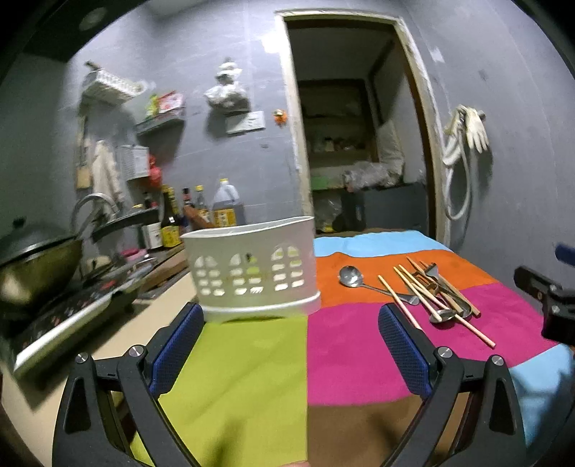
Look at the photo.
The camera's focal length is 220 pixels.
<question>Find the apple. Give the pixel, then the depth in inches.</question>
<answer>No apple in this image</answer>
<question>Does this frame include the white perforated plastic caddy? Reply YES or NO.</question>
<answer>YES</answer>
